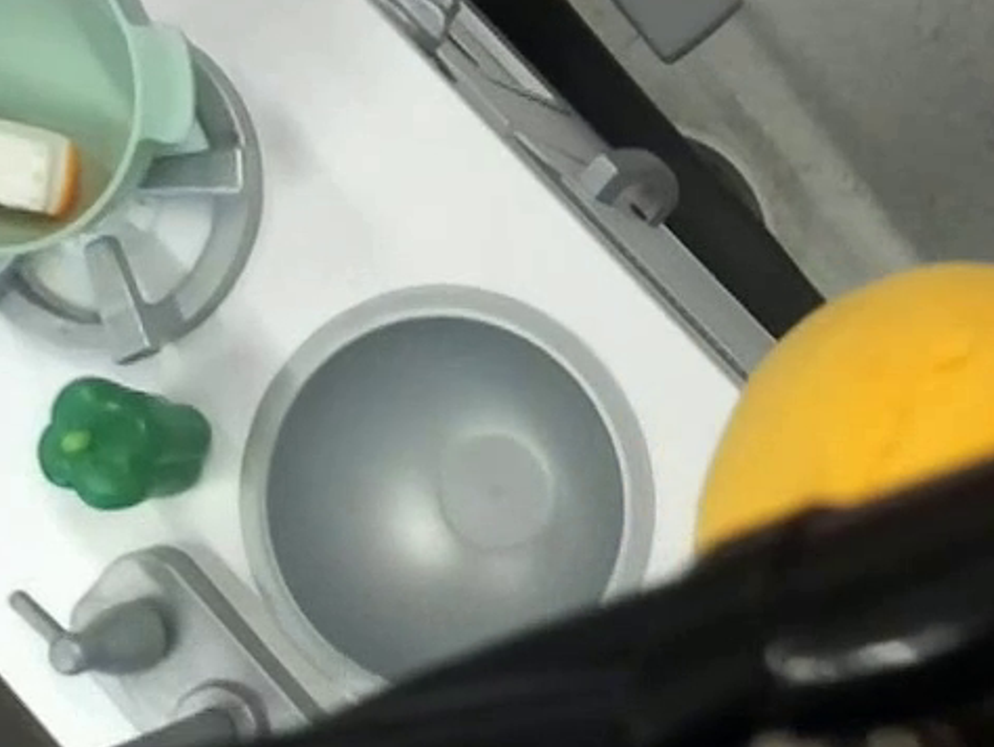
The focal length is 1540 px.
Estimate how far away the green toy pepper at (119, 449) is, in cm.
52.9
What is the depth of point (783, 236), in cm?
144.4
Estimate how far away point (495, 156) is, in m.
0.563
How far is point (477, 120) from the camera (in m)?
0.564
